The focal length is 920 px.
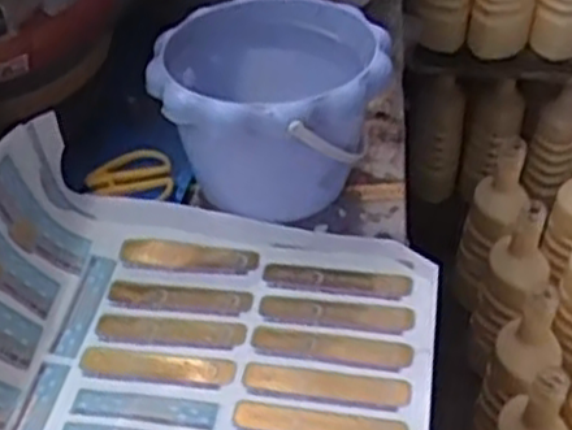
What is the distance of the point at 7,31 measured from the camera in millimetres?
538

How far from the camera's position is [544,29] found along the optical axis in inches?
52.67

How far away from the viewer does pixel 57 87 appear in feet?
2.07

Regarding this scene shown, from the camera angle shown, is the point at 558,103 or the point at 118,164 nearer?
the point at 118,164

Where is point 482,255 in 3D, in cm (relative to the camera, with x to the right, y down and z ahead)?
(26.0, 5.4, 127.1)

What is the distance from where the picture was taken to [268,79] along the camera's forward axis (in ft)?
2.33

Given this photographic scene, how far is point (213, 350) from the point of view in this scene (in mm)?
556

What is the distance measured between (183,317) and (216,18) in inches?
9.23

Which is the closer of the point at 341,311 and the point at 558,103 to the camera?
the point at 341,311

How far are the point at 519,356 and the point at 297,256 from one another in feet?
1.62

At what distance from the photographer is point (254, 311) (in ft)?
1.90

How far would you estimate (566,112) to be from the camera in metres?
1.40

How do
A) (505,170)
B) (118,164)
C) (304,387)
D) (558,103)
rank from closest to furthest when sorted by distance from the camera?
(304,387)
(118,164)
(505,170)
(558,103)

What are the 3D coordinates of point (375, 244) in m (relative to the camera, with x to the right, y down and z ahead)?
(0.058, 0.020, 0.626)

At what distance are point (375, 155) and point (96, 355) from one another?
26.4 centimetres

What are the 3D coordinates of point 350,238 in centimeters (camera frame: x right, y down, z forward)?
(4.2, 1.6, 63.1)

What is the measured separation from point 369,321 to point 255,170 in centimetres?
11.9

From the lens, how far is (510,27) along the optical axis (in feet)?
4.43

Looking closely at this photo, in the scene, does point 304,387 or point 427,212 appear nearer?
point 304,387

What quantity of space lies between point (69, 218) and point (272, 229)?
139 millimetres

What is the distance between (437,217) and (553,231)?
0.908ft

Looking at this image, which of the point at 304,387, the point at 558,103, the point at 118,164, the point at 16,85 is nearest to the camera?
the point at 304,387

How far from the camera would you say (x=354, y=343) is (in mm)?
557
